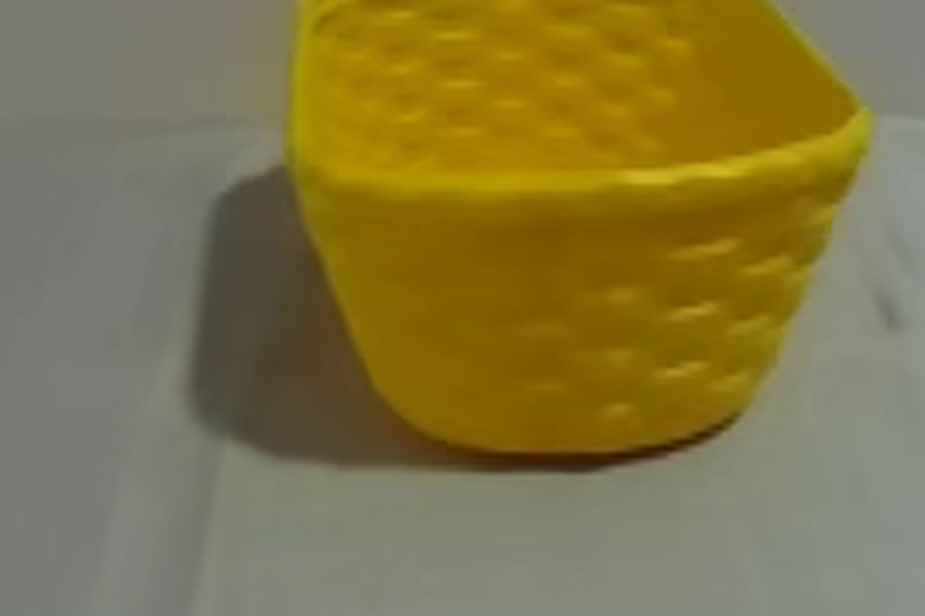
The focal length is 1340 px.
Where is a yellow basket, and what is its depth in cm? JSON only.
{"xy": [579, 132], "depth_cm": 59.3}
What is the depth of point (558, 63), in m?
0.576
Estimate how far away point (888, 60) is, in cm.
66.6
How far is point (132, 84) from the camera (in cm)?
66.7
